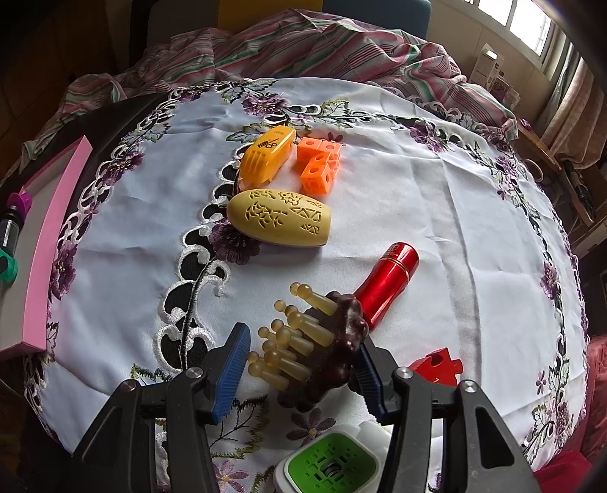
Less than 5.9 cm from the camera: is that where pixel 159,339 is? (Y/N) N
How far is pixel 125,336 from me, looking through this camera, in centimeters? 12.6 cm
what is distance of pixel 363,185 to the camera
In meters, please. 0.207 m
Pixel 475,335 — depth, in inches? 5.7 in
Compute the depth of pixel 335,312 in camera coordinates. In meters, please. 0.102 m
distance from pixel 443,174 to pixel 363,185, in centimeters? 11.3 cm
